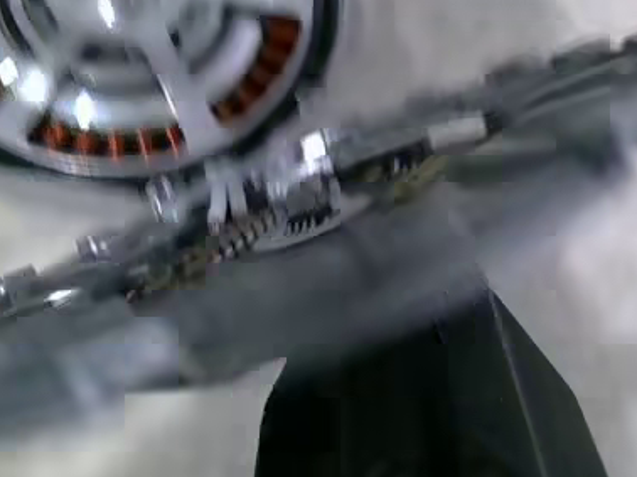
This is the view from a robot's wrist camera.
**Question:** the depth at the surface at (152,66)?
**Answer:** The depth of the surface at (152,66) is 13.4 cm.

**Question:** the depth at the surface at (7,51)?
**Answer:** The range from the camera to the surface at (7,51) is 13.1 cm.

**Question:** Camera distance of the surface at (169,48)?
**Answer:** The z-distance from the camera to the surface at (169,48) is 13.5 cm.

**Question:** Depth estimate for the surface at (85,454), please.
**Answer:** By my estimate, the surface at (85,454) is 14.0 cm from the camera.

